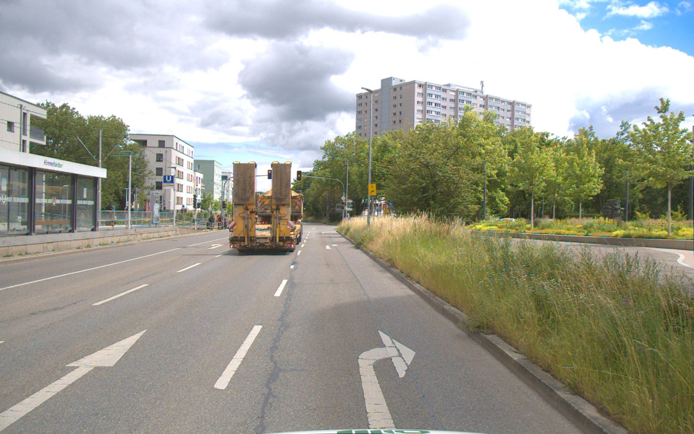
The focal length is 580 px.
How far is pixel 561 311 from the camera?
675 cm

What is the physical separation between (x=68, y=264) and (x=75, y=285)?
21.7 feet

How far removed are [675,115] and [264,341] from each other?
86.8 feet

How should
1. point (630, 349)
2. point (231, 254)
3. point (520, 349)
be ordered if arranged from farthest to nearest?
1. point (231, 254)
2. point (520, 349)
3. point (630, 349)

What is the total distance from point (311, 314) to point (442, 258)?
4.09 m

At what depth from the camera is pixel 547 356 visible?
559cm

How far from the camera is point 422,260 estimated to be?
12456 mm

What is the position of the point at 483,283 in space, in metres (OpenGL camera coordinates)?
(1.92, -0.98, -8.57)

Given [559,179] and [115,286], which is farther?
[559,179]

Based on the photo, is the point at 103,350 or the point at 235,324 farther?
the point at 235,324

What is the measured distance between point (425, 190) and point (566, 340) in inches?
1087

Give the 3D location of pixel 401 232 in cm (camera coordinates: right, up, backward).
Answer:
(149, -56, -1779)

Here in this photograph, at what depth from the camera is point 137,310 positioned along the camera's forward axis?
376 inches

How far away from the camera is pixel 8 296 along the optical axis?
11190 mm

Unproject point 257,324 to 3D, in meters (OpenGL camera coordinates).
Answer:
(-1.34, -1.49, -8.20)

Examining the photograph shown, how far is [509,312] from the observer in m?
6.80

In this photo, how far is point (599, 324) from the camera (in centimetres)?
515

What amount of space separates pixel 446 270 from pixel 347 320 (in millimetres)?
2941

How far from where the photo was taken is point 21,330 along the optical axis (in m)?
7.80

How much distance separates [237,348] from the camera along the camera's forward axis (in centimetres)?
671

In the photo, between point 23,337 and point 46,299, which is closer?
point 23,337

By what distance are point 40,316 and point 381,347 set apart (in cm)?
539

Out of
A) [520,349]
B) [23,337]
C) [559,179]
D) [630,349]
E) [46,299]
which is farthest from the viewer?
[559,179]
